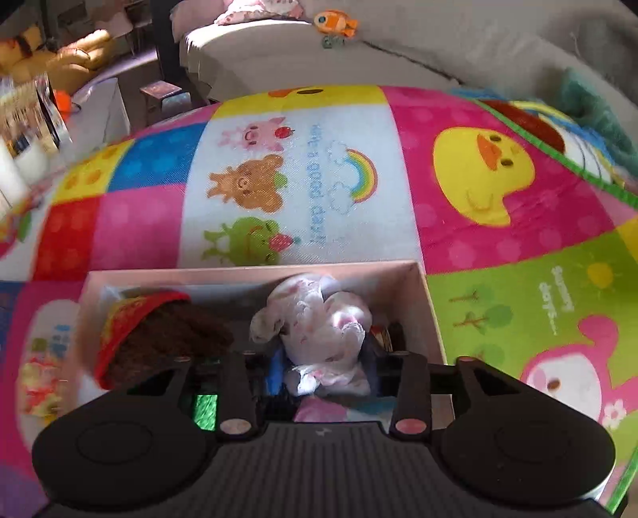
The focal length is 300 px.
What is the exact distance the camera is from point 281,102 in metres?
0.293

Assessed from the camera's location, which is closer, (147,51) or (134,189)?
(134,189)

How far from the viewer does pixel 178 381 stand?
69mm

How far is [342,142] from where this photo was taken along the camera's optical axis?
0.259m

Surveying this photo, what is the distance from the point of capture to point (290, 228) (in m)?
0.235

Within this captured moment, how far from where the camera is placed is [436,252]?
0.746 feet

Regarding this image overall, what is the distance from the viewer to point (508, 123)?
0.265 m

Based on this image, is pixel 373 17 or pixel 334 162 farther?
pixel 373 17

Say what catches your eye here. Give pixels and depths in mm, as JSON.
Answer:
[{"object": "orange fish", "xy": [333, 22], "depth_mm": 902}, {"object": "white plush toy", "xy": [319, 330], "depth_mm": 120}]

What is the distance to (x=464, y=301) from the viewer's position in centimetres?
20.8

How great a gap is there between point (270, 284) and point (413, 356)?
88 millimetres

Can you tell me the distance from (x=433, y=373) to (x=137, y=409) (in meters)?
0.084

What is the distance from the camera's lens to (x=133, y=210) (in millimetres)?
229

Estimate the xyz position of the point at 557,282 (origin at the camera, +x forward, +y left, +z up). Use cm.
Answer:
(18.5, -18.9, -1.1)

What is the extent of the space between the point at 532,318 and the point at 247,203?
0.249 m

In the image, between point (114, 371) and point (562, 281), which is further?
point (562, 281)

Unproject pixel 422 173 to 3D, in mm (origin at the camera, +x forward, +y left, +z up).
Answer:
(251, -90, 88)

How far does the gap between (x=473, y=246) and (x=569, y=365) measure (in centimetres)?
12.8
